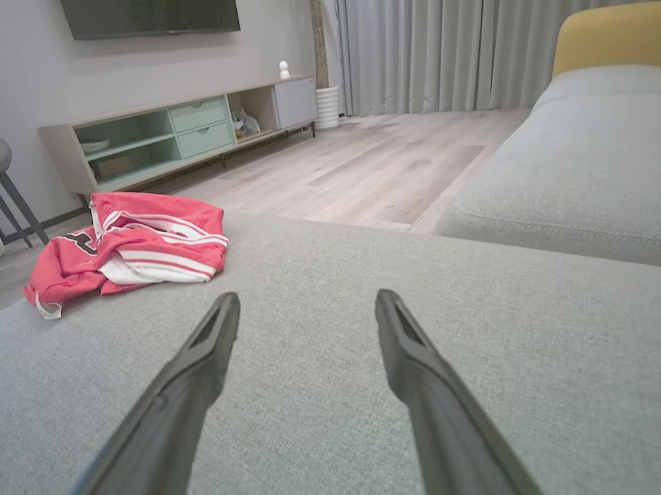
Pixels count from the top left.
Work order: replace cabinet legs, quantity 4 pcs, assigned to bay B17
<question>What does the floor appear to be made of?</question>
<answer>It appears to be made of wood or wood-look planks.</answer>
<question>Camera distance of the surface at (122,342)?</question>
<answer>10.5 inches</answer>
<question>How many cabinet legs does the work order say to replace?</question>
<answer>The work order says to replace 4 pcs.</answer>
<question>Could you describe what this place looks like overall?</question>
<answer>It looks like a living room seen from low over a grey fabric surface, with a crumpled garment lying on the left and two dark gripper fingers in the foreground. Behind it, a long low cabinet stands against the wall beneath a mounted screen. Grey curtains hang at the back, and part of a couch shows on the right.</answer>
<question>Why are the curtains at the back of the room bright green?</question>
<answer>They aren't green; the curtains are grey.</answer>
